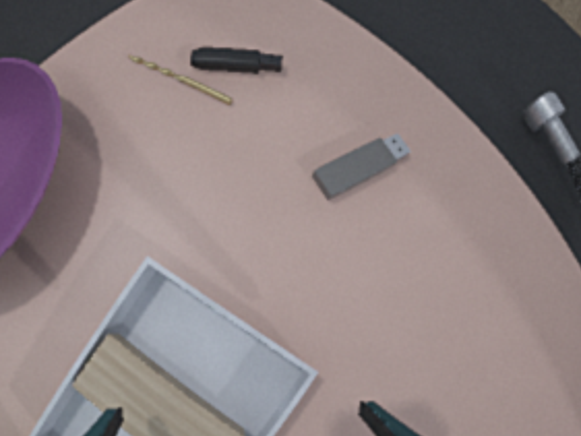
Q1. What's the length of the vector from pixel column 534, row 354 to the tray @ column 199, row 366?
A. 0.18 m
B. 0.26 m
C. 0.13 m
D. 0.09 m
A1. A

Q2. Under 0.2 m from the camera, the tray @ column 199, row 366?
A. Yes
B. No
A2. A

Q3. What depth would a depth sensor at the camera report for the block @ column 160, row 410?
A. 0.12 m
B. 0.22 m
A3. A

Q4. Quick one: depth of pixel column 226, row 244?
A. 0.16 m
B. 0.08 m
A4. A

Q5. What's the as-the-crow-flies distance from the block @ column 160, row 410 to pixel column 288, row 143?
A. 0.13 m
B. 0.23 m
A5. A

Q6. depth of the plug @ column 358, row 166
A. 0.08 m
B. 0.17 m
A6. B

Q7. dist the plug @ column 358, row 166 to pixel column 139, row 147?
A. 0.07 m
B. 0.11 m
A7. B

Q8. If I'm looking through this camera, how far away is pixel column 288, row 143?
A. 0.18 m
B. 0.36 m
C. 0.26 m
A8. A

